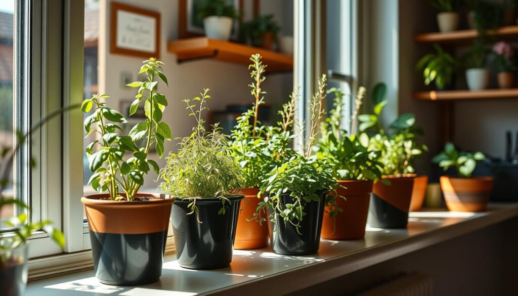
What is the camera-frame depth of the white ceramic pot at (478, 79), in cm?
247.3
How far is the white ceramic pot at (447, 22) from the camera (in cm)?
252.1
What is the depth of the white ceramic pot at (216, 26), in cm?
268.8
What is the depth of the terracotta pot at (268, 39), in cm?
290.0
